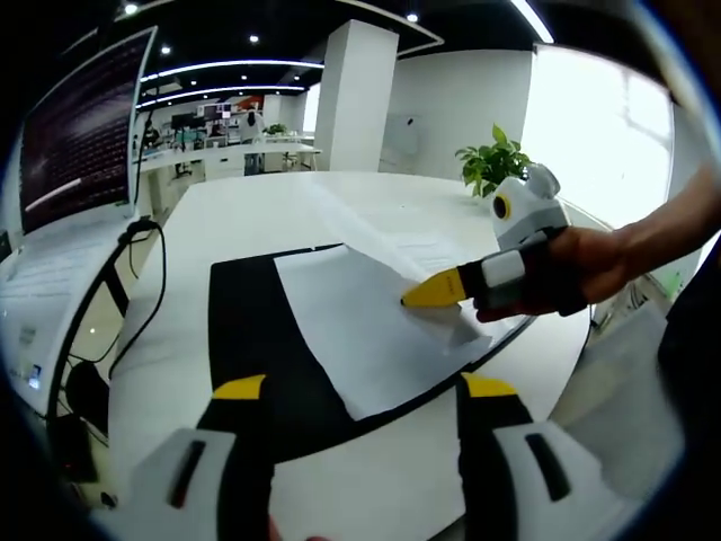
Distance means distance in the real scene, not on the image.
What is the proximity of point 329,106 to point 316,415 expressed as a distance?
3138mm

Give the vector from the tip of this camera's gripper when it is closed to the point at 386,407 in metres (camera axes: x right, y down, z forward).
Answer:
(0.018, 0.067, 0.076)

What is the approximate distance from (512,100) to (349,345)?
2964 mm

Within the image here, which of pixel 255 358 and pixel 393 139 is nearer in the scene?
pixel 255 358

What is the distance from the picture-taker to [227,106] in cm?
333.8

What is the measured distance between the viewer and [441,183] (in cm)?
131.5

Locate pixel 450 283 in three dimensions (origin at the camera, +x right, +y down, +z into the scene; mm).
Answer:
(65, 10, 170)

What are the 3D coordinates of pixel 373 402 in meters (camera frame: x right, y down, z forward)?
(0.009, 0.122, 0.195)

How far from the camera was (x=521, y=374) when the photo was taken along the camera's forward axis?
23.1 cm

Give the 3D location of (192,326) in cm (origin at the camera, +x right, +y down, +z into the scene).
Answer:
(-21.1, 6.9, 23.1)

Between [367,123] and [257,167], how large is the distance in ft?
8.113

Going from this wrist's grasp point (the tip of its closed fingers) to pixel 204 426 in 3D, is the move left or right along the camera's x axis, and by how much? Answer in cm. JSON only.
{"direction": "left", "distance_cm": 5.7}

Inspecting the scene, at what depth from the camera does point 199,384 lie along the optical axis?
173mm

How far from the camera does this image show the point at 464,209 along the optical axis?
855 mm

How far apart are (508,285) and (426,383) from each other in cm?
12.8

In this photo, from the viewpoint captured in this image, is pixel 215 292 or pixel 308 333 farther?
pixel 215 292

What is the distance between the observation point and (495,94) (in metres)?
1.847

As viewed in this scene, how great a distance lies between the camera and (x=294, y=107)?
19.978 feet

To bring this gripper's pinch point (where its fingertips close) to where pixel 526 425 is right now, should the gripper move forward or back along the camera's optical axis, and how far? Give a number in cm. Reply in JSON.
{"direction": "back", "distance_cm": 6.1}

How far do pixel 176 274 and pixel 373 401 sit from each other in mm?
355

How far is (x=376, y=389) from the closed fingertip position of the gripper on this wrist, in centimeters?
10.8

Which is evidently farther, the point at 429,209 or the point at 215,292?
the point at 429,209

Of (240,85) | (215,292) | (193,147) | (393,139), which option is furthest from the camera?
(240,85)

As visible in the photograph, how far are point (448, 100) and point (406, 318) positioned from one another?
10.599 ft

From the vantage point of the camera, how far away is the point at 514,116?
70.51 inches

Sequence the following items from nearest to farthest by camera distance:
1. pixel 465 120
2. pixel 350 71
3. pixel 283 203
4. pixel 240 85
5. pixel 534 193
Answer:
pixel 534 193 < pixel 283 203 < pixel 350 71 < pixel 465 120 < pixel 240 85

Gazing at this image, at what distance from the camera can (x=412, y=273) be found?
15.08 inches
